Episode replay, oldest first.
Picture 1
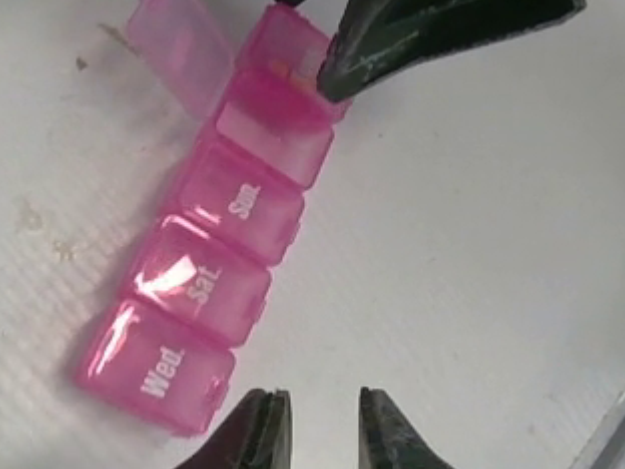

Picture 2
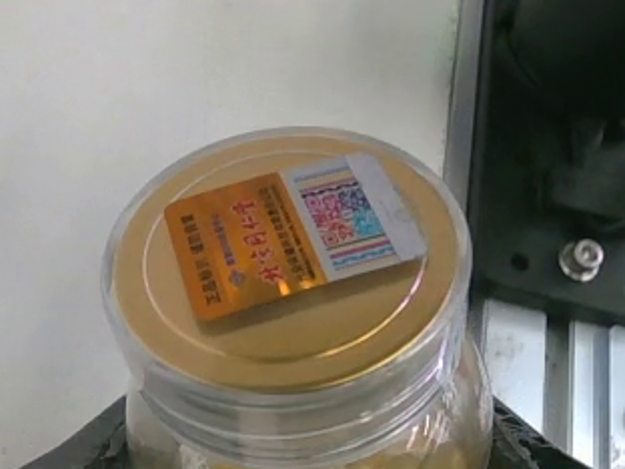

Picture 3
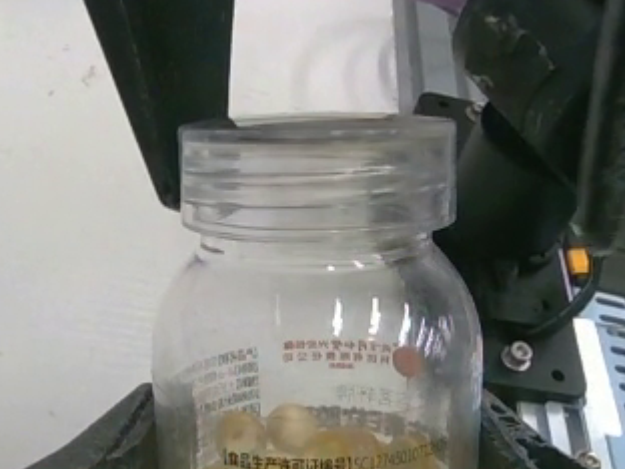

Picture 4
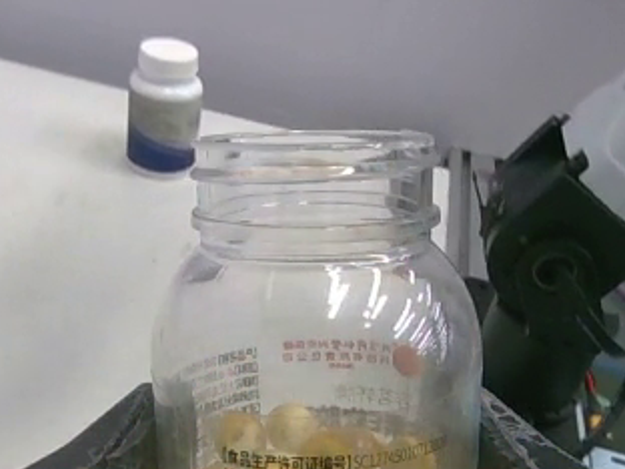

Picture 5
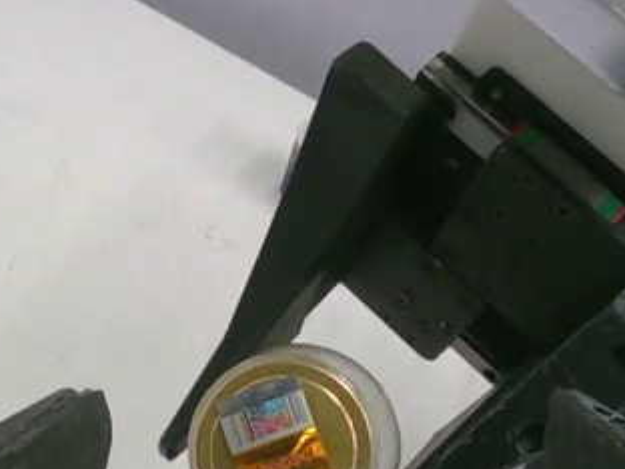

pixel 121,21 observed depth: 0.689 m
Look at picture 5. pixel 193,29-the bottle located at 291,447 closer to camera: the bottle located at 291,447
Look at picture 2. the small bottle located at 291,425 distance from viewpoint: 0.076 m
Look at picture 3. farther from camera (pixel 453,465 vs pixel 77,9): pixel 77,9
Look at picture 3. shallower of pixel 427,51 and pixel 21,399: pixel 21,399
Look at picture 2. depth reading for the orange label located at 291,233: 0.083 m
